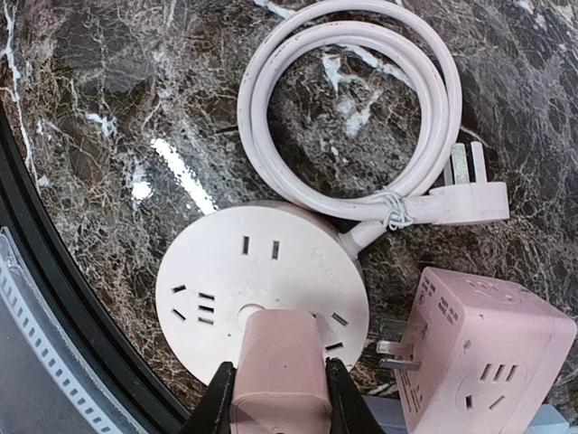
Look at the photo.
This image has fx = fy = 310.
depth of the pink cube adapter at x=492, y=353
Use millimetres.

84 millimetres

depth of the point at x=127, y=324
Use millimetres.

180 millimetres

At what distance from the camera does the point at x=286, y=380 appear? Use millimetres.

74 millimetres

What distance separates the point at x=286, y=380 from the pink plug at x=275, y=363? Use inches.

0.3 inches

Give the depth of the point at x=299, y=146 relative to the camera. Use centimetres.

14.7 centimetres

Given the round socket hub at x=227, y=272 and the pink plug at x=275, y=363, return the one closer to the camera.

the pink plug

